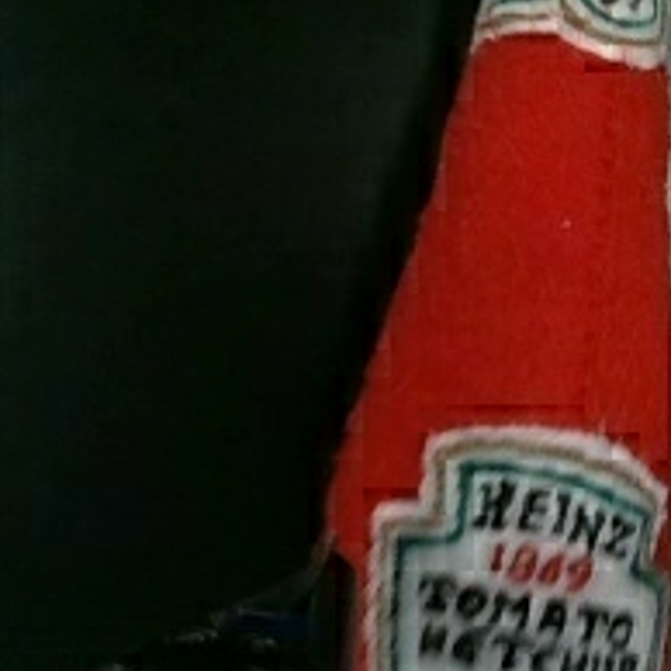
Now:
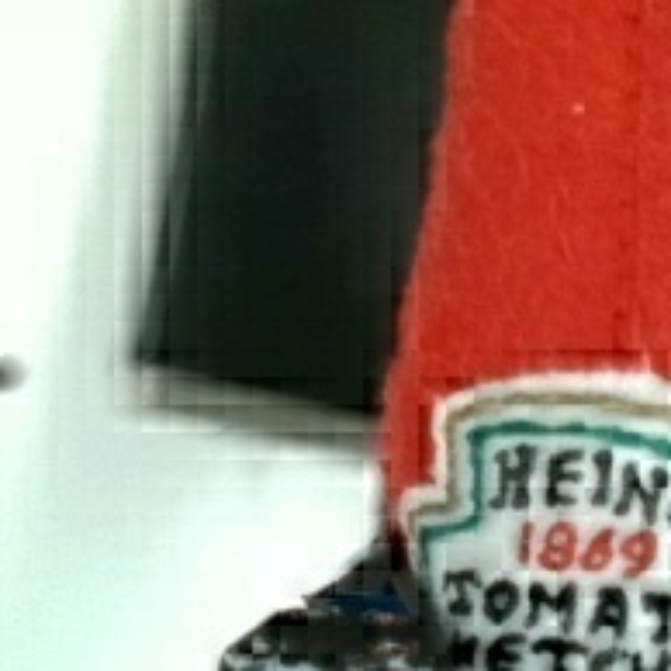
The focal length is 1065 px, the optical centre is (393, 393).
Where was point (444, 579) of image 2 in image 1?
moved
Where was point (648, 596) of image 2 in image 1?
moved
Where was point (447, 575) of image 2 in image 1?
moved
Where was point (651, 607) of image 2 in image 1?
moved
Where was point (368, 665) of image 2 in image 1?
on the gripper
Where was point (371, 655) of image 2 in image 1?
on the gripper
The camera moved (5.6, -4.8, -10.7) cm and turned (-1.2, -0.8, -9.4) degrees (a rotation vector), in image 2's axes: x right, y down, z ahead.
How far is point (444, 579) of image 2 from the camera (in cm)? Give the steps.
Same point in image 1: it moved, so can't triangulate
Estimated depth ~ 13.7 cm
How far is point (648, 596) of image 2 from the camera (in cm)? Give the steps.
Same point in image 1: it moved, so can't triangulate
Estimated depth ~ 13.4 cm
